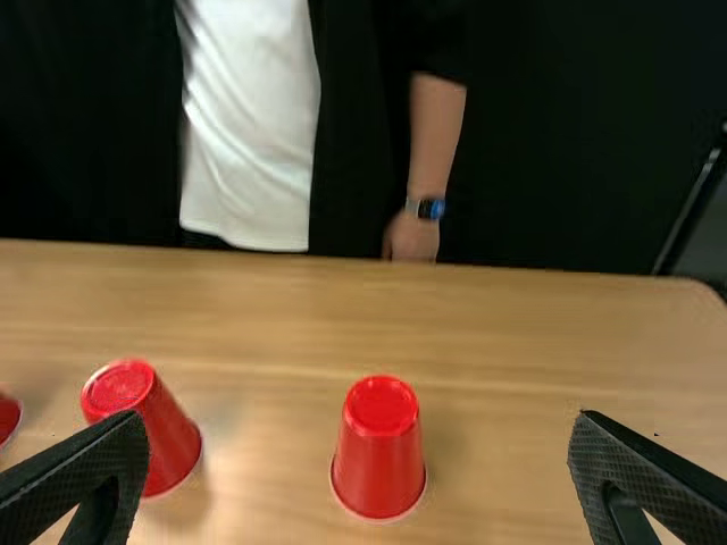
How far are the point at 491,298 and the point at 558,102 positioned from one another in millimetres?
481

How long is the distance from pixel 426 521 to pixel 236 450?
0.661 ft

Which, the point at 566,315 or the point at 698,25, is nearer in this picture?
the point at 566,315

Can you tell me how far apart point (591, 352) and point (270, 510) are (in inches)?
16.77

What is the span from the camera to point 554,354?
556 mm

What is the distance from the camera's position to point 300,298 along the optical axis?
64.4 cm

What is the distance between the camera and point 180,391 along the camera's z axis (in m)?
0.516

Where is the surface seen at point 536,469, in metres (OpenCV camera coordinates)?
(0.181, 0.196, 0.439)

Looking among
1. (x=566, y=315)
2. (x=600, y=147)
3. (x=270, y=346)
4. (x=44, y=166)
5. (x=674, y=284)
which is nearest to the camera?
(x=270, y=346)

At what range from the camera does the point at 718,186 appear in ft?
3.251

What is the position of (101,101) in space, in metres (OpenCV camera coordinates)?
(-0.393, -0.267, 0.674)

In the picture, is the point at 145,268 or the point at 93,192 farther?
the point at 93,192

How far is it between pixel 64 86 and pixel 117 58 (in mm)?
123

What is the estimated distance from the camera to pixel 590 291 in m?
0.652

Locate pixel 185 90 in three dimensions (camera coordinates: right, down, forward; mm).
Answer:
(-236, -256, 607)

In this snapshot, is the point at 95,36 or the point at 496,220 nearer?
the point at 95,36

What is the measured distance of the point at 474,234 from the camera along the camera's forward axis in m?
1.052

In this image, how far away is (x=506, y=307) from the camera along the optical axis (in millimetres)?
626

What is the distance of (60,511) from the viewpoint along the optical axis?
0.069 m

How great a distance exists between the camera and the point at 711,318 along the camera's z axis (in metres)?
0.605

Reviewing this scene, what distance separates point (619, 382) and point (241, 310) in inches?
19.41

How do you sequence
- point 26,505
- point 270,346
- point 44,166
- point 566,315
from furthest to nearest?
point 44,166 > point 566,315 > point 270,346 > point 26,505

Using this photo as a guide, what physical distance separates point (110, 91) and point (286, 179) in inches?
11.79
